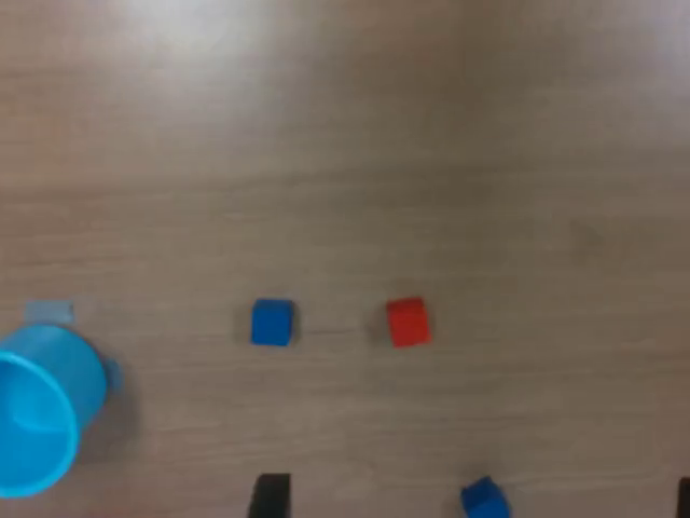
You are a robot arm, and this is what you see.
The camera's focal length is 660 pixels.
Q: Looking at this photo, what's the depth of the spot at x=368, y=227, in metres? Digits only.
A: 0.454
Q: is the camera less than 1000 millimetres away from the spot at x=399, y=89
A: Yes
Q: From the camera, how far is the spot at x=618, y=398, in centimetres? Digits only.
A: 48.1
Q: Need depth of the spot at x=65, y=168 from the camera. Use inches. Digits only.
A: 17.6
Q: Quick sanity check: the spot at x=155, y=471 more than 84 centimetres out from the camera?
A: No
